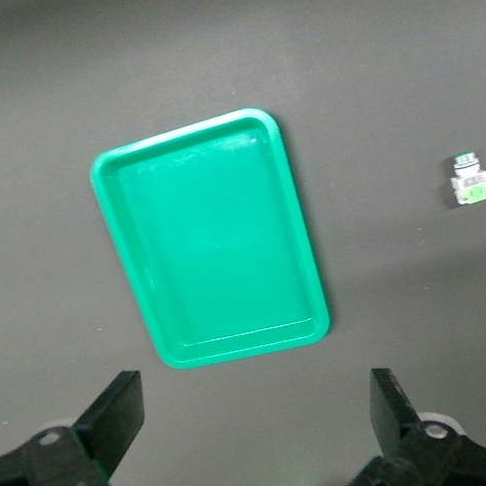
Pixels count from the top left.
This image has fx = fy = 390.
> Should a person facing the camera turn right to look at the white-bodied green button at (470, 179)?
No
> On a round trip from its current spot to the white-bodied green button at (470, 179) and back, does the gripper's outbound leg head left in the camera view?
No
